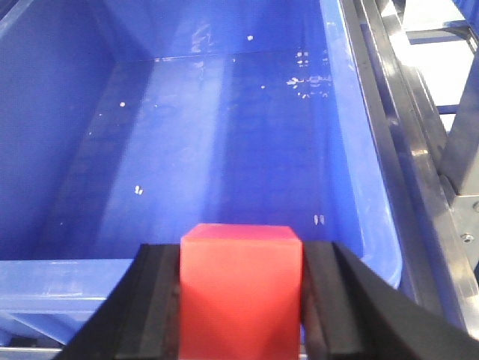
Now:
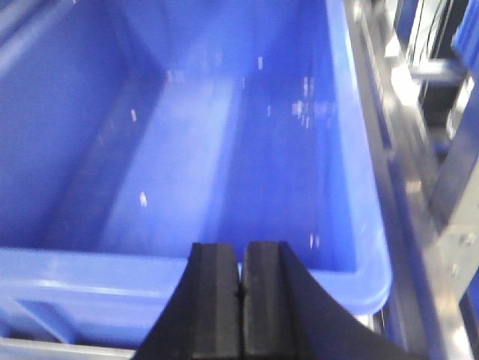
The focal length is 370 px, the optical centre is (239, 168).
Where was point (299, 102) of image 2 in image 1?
[294, 74]
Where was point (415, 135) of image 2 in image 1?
[417, 98]
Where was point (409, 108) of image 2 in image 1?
[410, 71]
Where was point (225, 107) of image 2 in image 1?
[217, 88]
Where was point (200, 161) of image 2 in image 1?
[194, 147]
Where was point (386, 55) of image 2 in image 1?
[382, 17]
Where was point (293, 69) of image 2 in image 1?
[284, 41]
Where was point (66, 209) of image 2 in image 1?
[61, 209]
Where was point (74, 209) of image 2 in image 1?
[69, 208]
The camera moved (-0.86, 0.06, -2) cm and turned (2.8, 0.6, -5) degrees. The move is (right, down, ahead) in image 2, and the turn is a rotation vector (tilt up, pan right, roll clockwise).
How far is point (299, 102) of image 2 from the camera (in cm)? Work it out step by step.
Same point in image 1: (294, 74)
Lens distortion: small
With the camera's turn undone = (294, 74) rotated by (-2.8, -0.6, 5) degrees = (297, 98)
Shift in y = 98 − 102 = -4 px, too small to triangulate
Depth ≈ 57.5 cm
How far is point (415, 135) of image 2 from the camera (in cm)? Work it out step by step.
Same point in image 1: (417, 98)
Lens distortion: small
With the camera's turn undone = (417, 98) rotated by (-2.8, -0.6, 5) degrees = (416, 132)
Shift in y = 132 − 135 = -3 px, too small to triangulate
Depth ≈ 49.1 cm
